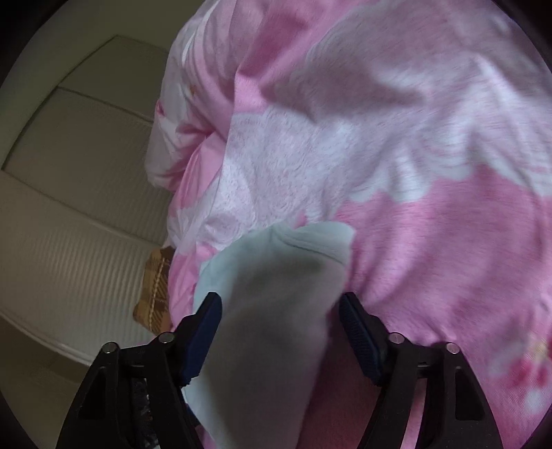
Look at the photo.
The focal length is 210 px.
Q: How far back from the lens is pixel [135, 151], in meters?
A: 1.148 meters.
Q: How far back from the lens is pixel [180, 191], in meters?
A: 0.486 meters.
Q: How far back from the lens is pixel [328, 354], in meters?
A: 0.092 meters.
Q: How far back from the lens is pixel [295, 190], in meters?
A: 0.167 meters.
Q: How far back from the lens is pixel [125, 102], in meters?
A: 1.103 meters.
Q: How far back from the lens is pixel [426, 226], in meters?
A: 0.075 meters.
